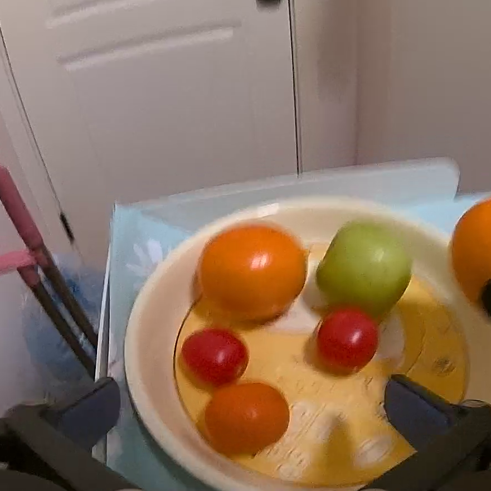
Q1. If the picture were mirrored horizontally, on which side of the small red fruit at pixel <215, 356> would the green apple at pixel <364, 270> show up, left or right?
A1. Left

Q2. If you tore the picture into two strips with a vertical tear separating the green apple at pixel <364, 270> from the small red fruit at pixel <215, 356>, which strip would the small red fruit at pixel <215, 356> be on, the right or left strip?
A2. Left

